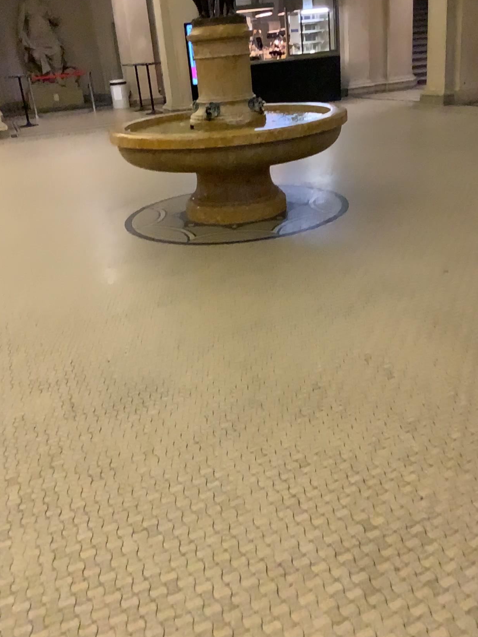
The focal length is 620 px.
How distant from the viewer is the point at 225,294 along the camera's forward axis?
3645 mm

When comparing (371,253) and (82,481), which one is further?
(371,253)

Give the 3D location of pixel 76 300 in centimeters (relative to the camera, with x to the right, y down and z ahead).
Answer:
(-99, -11, 379)

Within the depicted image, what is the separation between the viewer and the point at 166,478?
2163 millimetres

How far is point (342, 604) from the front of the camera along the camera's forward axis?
5.31ft

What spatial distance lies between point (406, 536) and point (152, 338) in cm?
176

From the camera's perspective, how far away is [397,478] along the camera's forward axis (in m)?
2.04

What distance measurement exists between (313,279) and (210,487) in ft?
6.22

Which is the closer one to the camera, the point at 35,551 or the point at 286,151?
the point at 35,551

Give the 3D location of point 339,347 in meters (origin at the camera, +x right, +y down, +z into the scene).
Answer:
(0.47, 0.13, 2.92)

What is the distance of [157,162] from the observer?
14.8 ft

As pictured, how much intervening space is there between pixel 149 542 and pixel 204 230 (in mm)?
3011

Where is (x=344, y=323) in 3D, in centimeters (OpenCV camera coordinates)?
(54, 3, 313)

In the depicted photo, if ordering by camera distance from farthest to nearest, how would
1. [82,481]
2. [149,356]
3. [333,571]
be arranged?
[149,356], [82,481], [333,571]

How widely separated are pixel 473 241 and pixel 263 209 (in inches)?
61.5

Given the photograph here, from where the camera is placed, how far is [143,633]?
5.26ft

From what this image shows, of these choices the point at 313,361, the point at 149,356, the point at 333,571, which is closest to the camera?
the point at 333,571

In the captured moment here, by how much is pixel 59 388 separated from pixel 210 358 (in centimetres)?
70

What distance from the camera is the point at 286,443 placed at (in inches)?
89.9

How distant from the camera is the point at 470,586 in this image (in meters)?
1.63

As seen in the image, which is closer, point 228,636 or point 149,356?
point 228,636

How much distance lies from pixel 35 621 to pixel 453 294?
8.36 ft

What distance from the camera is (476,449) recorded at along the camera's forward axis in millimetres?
2141
